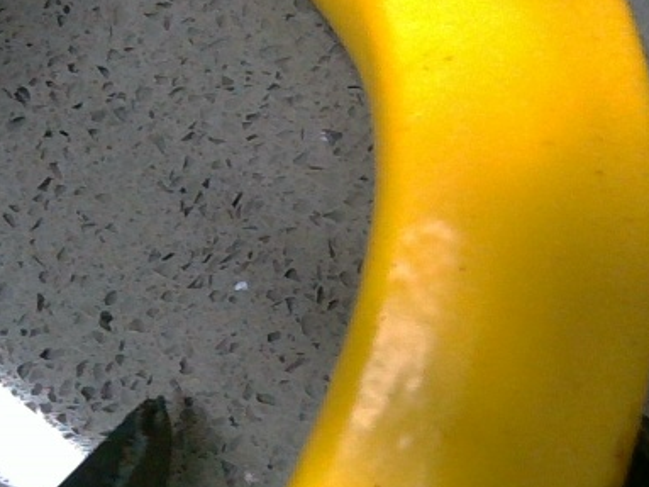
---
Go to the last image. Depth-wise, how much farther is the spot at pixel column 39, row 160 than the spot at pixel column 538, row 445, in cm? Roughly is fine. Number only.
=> 4
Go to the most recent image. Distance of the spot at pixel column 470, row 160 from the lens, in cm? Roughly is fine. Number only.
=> 8
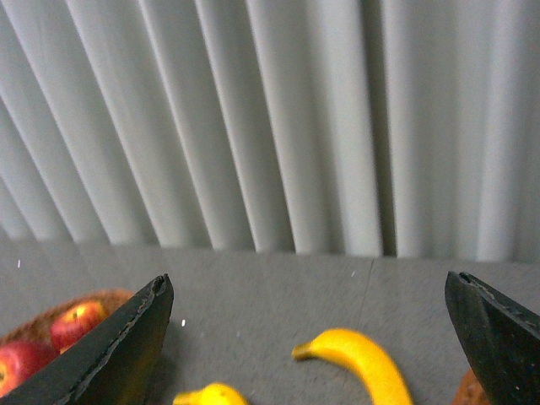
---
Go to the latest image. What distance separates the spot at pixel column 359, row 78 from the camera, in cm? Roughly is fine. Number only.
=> 45
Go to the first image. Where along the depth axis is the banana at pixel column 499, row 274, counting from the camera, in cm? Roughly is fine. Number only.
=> 8
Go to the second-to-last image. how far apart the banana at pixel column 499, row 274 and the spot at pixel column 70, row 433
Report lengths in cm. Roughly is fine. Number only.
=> 7
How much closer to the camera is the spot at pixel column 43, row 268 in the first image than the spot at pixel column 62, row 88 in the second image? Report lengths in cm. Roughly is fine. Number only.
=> 54
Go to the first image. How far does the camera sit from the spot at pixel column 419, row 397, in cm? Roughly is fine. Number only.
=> 7
